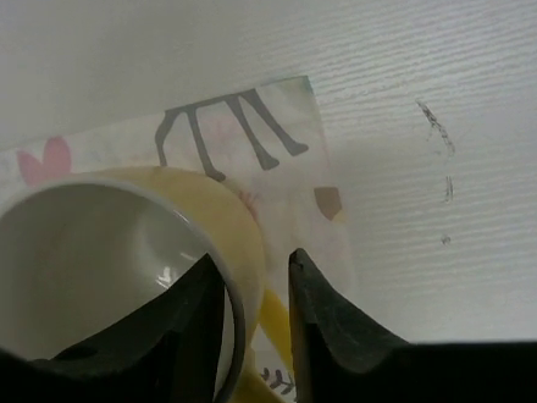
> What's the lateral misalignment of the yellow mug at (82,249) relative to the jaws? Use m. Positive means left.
0.06
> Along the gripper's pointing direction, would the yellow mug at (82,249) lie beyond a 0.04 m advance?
nope
